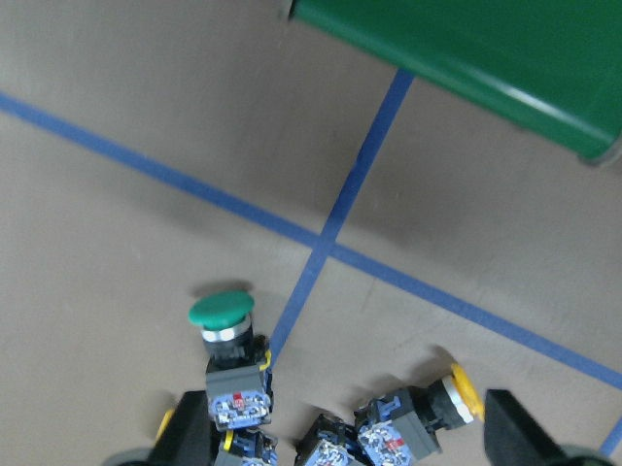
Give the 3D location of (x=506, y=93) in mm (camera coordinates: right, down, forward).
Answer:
(83, -60, 195)

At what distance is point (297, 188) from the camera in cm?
26.9

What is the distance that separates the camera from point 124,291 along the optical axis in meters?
0.284

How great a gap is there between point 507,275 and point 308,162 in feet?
0.467

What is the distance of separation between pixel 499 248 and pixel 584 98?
10.5 cm

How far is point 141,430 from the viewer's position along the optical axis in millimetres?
305

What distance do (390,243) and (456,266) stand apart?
0.044 m

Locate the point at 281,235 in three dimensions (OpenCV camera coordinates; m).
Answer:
(-0.021, 0.002, 0.276)

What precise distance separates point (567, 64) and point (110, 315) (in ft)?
0.941

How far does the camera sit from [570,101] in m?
0.195

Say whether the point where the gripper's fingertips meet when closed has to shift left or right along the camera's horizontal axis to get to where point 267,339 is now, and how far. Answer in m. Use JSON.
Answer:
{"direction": "left", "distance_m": 0.042}

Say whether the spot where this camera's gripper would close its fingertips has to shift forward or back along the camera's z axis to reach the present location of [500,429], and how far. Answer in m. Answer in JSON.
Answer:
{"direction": "back", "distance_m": 0.026}

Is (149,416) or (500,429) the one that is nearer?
(500,429)

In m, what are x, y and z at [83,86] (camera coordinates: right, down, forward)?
(-0.134, -0.084, 0.260)

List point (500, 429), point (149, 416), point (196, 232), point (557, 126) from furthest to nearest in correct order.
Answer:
point (149, 416)
point (196, 232)
point (557, 126)
point (500, 429)

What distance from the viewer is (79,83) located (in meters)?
0.259

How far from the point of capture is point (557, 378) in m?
0.297

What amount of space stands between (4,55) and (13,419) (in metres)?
0.236

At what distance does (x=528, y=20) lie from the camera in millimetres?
189

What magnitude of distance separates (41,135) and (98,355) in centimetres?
14.3

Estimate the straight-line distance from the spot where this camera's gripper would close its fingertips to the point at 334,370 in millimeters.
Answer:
138

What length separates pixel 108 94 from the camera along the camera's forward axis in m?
0.260

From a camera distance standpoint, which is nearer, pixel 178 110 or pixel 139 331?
pixel 178 110

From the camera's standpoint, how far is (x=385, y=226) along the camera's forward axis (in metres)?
0.273

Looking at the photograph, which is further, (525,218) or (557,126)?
(525,218)

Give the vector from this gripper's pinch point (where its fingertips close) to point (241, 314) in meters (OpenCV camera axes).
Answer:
(-0.056, -0.009, 0.112)

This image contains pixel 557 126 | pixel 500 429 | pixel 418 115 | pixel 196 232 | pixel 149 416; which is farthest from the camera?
pixel 149 416
